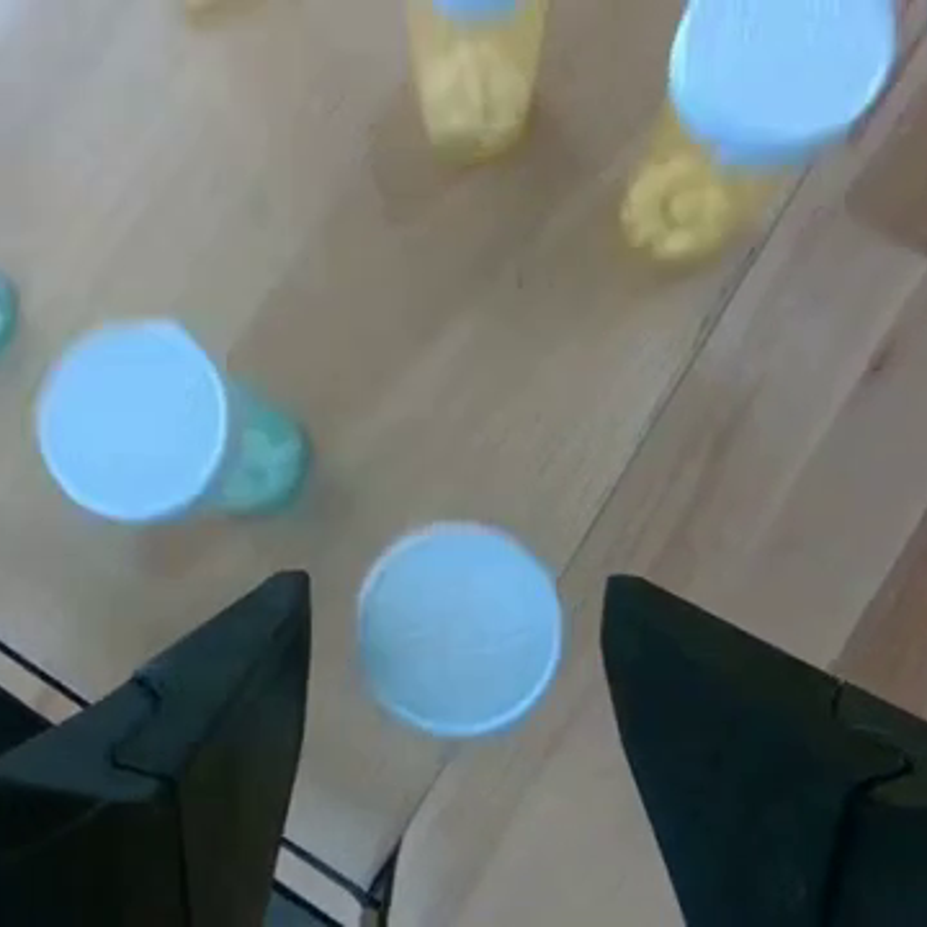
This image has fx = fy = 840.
From the camera's view, would pushing the bottle at [469, 73] on its left side make it slide toward the cap at [130, 400]? Return JSON. Answer: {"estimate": "no"}
Suppose the camera were aimed squarely at the bottle at [469, 73]. Which way, left or right, should it pan to center the cap at [130, 400]? Return JSON. Answer: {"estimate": "left"}
